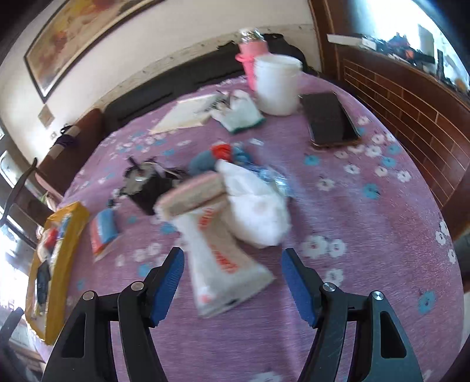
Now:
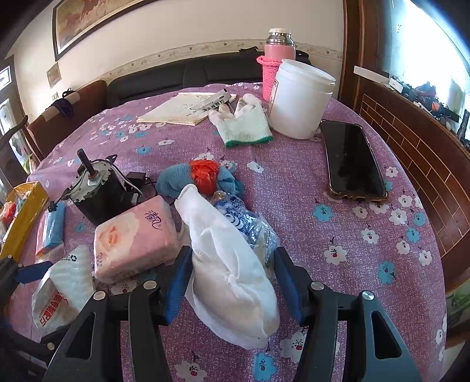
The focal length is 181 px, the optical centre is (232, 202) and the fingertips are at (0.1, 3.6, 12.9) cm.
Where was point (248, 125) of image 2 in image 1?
[244, 114]
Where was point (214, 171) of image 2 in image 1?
[229, 150]
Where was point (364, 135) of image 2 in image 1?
[337, 98]
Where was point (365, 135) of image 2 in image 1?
[337, 97]
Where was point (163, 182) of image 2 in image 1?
[194, 167]
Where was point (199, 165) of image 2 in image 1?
[218, 148]
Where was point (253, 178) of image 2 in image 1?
[257, 149]
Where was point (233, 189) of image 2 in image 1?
[244, 159]
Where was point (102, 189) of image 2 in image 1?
[153, 180]
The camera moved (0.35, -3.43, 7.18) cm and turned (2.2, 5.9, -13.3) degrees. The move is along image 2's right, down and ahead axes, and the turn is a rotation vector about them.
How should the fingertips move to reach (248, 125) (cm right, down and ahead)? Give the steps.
In image 1: (244, 114)
Lens distortion: small
With the camera's turn undone = (244, 114) rotated by (-2.2, -5.9, 13.3) degrees = (244, 126)
Shift in x = 244 − 248 = -4 px, too small to triangulate
Depth by eye ≈ 22.4 cm
Right of the camera ≈ 2.1 cm
Down from the camera ≈ -10.3 cm
From the fingertips = (right, down, depth) − fingertips = (2.1, -10.3, 22.4) − (0.1, 3.6, 12.9) = (2.0, -13.9, 9.5) cm
Would the fingertips close on that exact spot? no
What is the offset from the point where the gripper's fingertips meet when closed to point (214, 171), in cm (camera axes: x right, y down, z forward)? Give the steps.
In image 1: (229, 150)
Lens distortion: too large to triangulate
Depth by eye ≈ 16.3 cm
Right of the camera = (x − centre x) × depth / focal length = (214 − 232) × 16.3 / 181 = -1.6 cm
Down from the camera = (y − centre y) × depth / focal length = (171 − 202) × 16.3 / 181 = -2.8 cm
From the fingertips = (right, down, depth) − fingertips = (-1.6, -2.8, 16.3) − (0.1, 3.6, 12.9) = (-1.7, -6.4, 3.4) cm
Would the fingertips close on that exact spot? no
